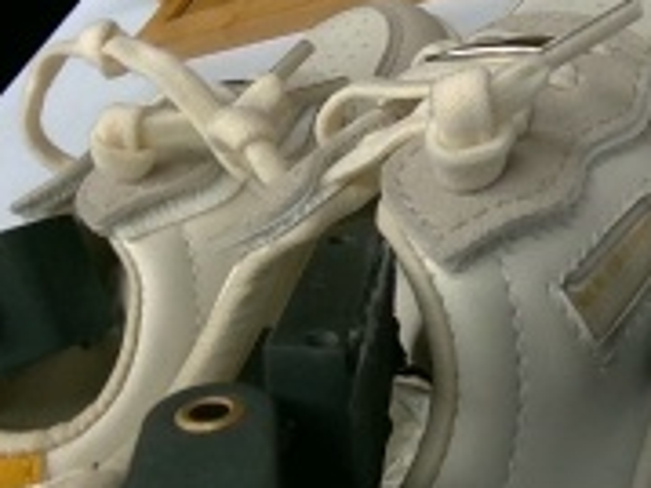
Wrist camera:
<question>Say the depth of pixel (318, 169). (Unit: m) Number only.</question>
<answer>0.102</answer>
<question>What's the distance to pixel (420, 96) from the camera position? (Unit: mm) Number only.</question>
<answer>103</answer>
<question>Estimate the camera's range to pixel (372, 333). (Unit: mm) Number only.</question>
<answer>76</answer>
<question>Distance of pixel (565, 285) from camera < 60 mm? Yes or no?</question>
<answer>No.</answer>
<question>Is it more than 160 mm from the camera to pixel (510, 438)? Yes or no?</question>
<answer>No.</answer>
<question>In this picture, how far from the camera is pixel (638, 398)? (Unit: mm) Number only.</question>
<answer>88</answer>
